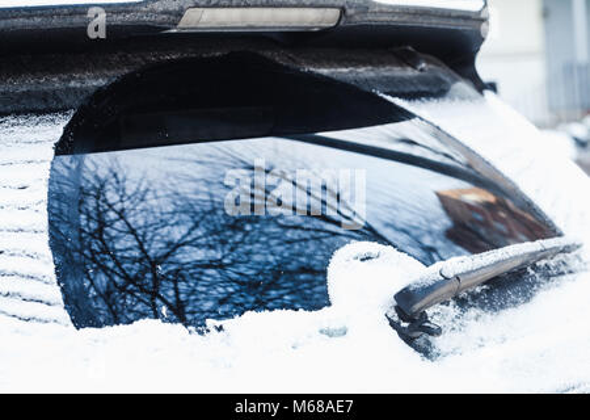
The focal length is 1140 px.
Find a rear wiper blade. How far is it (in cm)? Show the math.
Location: (467, 278)
Opposite edges: (388, 315), (570, 239)
Span in the image = sqrt((570 - 388)^2 + (315 - 239)^2) = 197 px
Actual span: about 31.6 cm
Distance = focal length * actual span / span in the image = 1140 * 31.6 / 197 = 182.9 cm
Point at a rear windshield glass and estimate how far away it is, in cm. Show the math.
Location: (261, 218)
Opposite edges: (53, 246), (521, 198)
Span in the image = sqrt((521 - 53)^2 + (246 - 198)^2) = 470 px
Actual span: about 77.0 cm
Distance = focal length * actual span / span in the image = 1140 * 77.0 / 470 = 186.8 cm
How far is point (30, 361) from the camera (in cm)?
156.6
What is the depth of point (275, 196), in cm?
192.3
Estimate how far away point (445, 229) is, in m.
2.048
